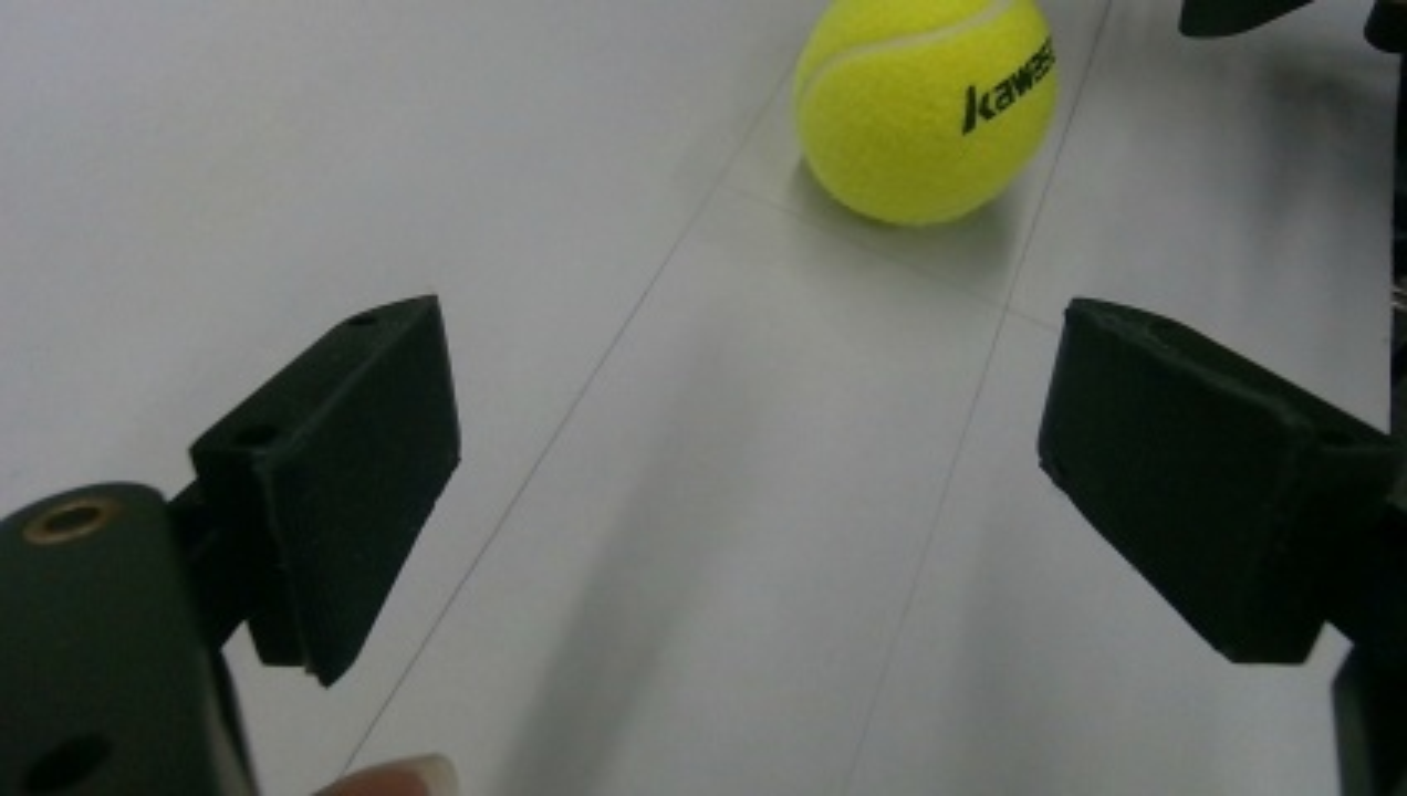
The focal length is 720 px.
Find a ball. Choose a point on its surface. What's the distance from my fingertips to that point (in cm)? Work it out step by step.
Where the fingertips would meet: at (735, 367), depth ≈ 10.8 cm
Ball: at (927, 104), depth ≈ 16.5 cm
Ahead = object depth − fingertip depth = 16.5 − 10.8 = 5.7 cm
Right of the fingertips ≈ 4.7 cm
Down from the fingertips ≈ -6.3 cm
Distance = √(ahead² + right² + down²) = √(5.7² + 4.7² + (-6.3)²) = 9.7 cm
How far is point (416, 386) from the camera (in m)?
0.089
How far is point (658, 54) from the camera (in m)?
0.241
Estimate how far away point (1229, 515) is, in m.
0.072
